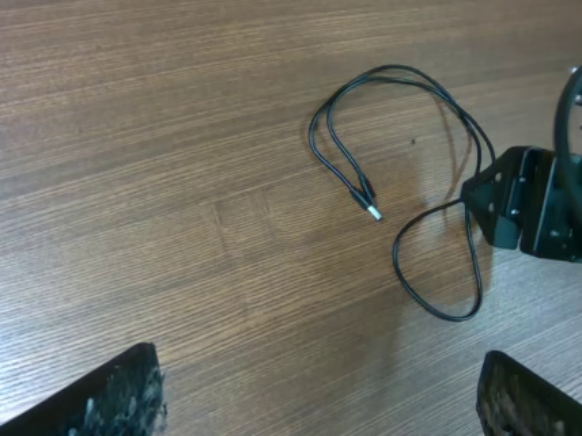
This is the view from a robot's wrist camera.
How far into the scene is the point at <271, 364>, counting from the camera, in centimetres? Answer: about 30.5 cm
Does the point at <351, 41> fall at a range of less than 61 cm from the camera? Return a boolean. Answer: true
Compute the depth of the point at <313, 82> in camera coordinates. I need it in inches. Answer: about 14.8 in
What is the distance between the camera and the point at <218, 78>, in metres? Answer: about 0.356 m
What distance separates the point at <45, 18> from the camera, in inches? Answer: about 13.3 in
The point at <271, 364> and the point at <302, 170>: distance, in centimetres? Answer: about 14.7 cm
